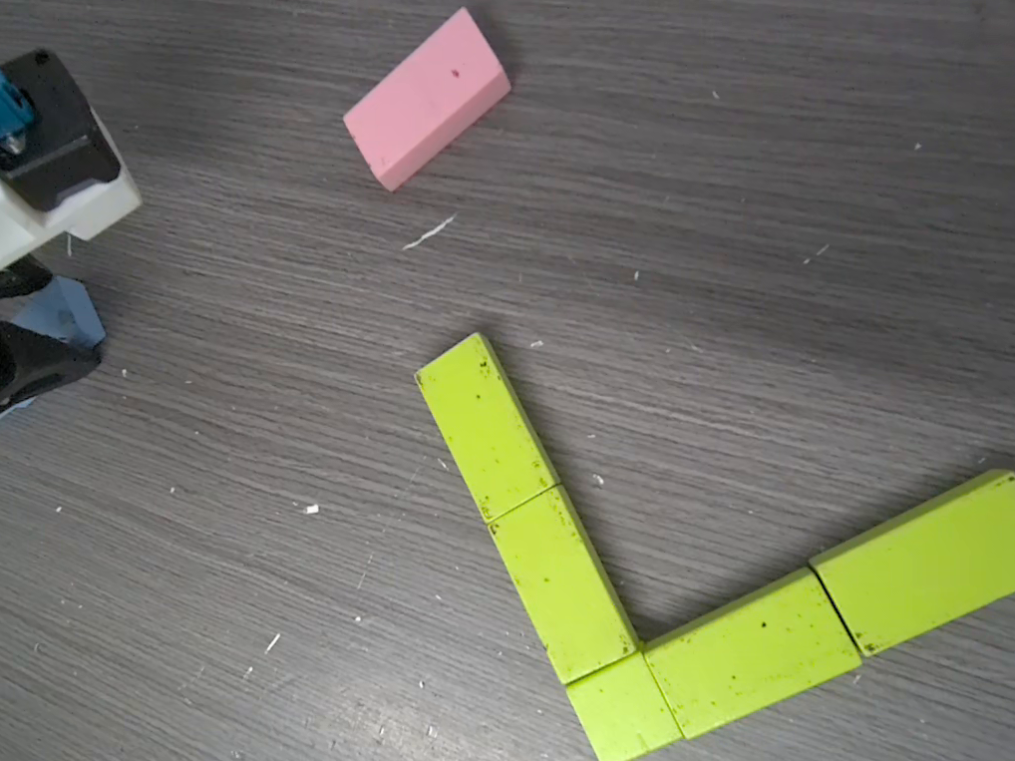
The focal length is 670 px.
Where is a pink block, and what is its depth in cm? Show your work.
Pixel: (444, 88)
Edges: (363, 156), (489, 46)
Apparent span = √((489 - 363)² + (156 - 46)²) = 167 px
Real span ≈ 6.0 cm
Distance = focal length · real span / apparent span = 670 · 6.0 / 167 = 24.1 cm
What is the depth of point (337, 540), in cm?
28.3
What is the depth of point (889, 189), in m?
0.22
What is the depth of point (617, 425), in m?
0.25
